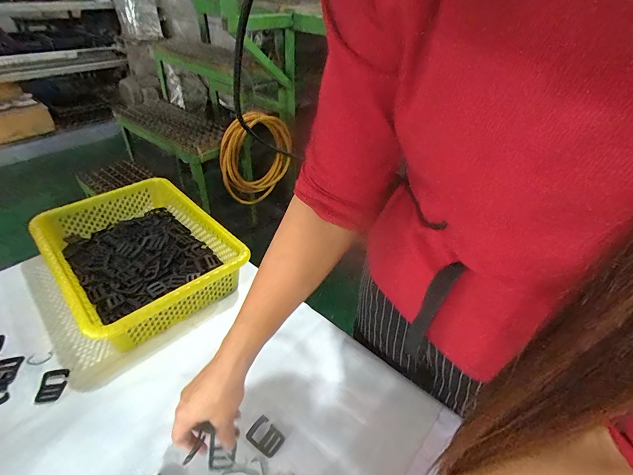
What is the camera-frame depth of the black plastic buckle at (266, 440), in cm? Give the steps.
Opposite edges: (252, 425), (279, 449)
True span parallel to the image plane ≈ 4.6 cm
Span in the image = sqrt((279 - 252)^2 + (449 - 425)^2) = 36 px
Focal length ≈ 330 px
Distance = focal length * true span / span in the image = 330 * 4.6 / 36 = 42.2 cm
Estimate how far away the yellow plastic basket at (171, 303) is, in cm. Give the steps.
Opposite edges: (77, 328), (244, 244)
True span parallel to the image plane ≈ 34.0 cm
Span in the image = sqrt((244 - 77)^2 + (328 - 244)^2) = 187 px
Distance = focal length * true span / span in the image = 330 * 34.0 / 187 = 60.0 cm
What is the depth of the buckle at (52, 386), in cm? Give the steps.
Opposite edges: (34, 403), (69, 370)
True span parallel to the image plane ≈ 6.5 cm
Span in the image = sqrt((69 - 34)^2 + (403 - 370)^2) = 48 px
Distance = focal length * true span / span in the image = 330 * 6.5 / 48 = 44.7 cm
